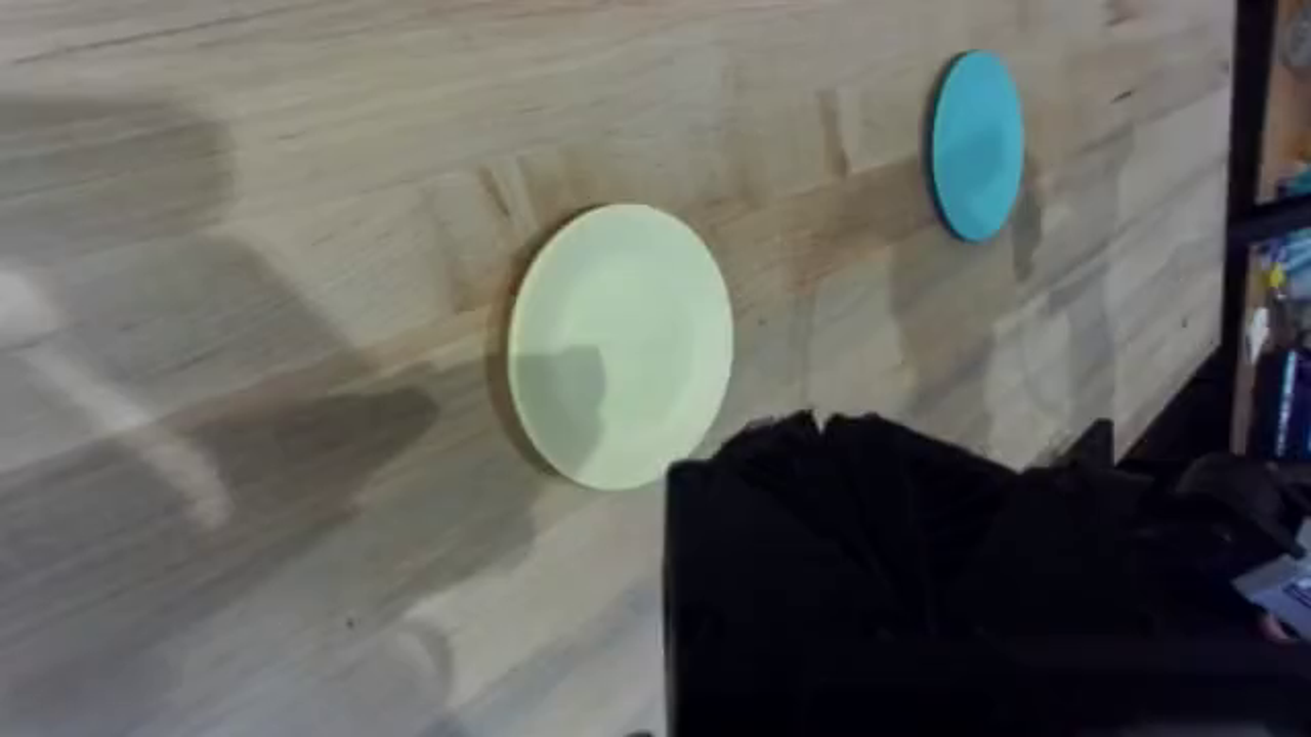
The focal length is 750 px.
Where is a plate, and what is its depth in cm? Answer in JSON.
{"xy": [621, 320], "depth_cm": 30.3}
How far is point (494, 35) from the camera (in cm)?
25.6
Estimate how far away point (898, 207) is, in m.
0.430
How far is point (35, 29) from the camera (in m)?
0.179
